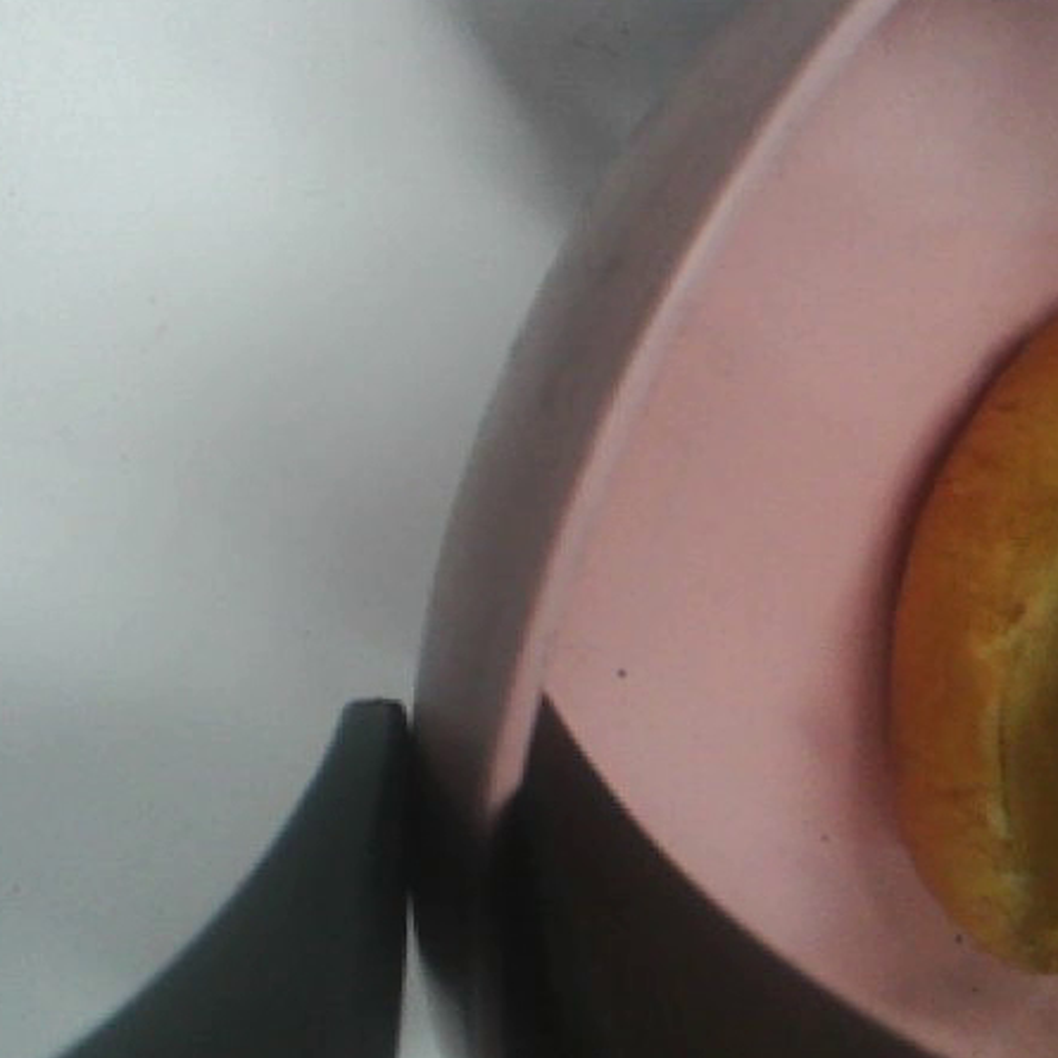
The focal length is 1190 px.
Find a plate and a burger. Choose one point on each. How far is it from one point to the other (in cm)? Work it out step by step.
Plate: pixel (728, 538), depth ≈ 13.7 cm
Burger: pixel (1040, 709), depth ≈ 14.4 cm
Difference in the image plane ≈ 4.4 cm
Depth difference = 14.4 - 13.7 = 0.7 cm
Distance = sqrt(difference in the image plane^2 + depth difference^2) = sqrt(4.4^2 + 0.7^2) = 4.5 cm
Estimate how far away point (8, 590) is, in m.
0.216
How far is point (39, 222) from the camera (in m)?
0.203
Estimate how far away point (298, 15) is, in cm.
22.0
